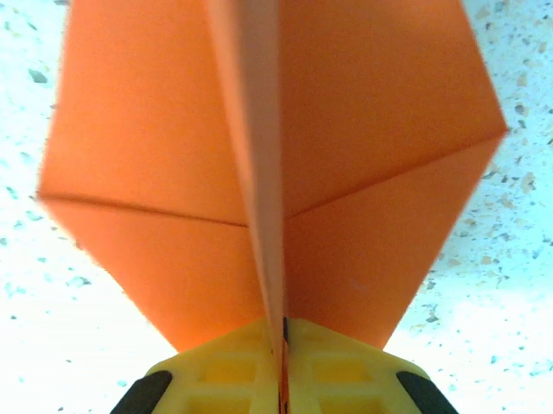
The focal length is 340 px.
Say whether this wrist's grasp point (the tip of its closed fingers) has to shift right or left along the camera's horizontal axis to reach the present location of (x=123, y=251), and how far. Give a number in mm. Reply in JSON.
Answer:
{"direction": "left", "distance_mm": 43}

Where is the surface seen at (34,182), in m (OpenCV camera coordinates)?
(-0.063, -0.007, 0.086)

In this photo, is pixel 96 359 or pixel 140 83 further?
pixel 96 359

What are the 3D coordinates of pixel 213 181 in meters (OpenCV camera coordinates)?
(-0.016, -0.007, 0.087)

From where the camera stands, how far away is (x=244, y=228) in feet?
0.296

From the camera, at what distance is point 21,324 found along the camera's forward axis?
0.099 m

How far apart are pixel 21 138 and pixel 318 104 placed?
0.243 feet

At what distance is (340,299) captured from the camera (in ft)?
0.319

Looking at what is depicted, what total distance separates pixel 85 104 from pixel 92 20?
19mm

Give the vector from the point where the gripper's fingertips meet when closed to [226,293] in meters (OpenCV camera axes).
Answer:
(-0.016, -0.011, 0.003)

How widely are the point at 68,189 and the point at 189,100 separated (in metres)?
0.039

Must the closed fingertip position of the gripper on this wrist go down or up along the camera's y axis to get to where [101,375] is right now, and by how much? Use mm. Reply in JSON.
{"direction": "down", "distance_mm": 17}

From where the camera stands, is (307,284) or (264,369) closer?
(264,369)

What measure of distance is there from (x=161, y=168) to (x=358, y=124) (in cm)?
5.0

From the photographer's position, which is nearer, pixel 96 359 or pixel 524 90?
pixel 524 90

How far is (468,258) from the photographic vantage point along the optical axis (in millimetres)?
95

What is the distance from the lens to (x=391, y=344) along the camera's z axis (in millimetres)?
103

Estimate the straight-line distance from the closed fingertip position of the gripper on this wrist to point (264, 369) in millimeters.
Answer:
30

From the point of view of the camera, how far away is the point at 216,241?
9.1cm

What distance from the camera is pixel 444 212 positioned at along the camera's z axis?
90mm

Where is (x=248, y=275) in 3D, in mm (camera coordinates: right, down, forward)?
(-8, 18, 94)

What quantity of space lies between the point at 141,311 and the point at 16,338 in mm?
40

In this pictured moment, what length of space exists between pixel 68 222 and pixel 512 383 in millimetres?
143

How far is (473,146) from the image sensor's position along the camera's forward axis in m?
0.085

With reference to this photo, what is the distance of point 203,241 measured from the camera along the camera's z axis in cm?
9.1
